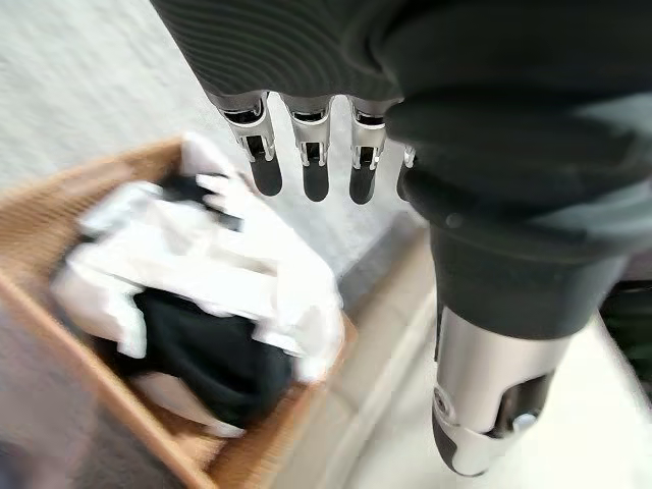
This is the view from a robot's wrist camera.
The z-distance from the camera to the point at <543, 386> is 78 mm.
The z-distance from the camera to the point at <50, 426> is 393 mm.
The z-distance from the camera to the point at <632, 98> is 43 mm.
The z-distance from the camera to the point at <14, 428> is 373 mm.
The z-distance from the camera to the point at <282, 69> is 78 mm.
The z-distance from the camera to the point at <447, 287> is 76 mm.
